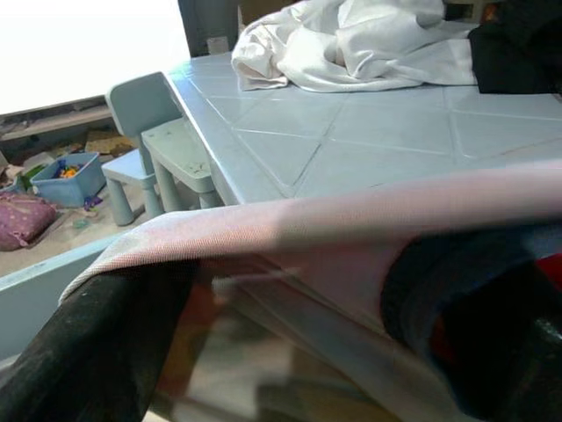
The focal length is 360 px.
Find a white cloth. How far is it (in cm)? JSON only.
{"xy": [327, 46], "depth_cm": 45.3}
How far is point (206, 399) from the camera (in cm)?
9.4
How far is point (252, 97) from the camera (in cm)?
48.2
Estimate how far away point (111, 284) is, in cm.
6.3
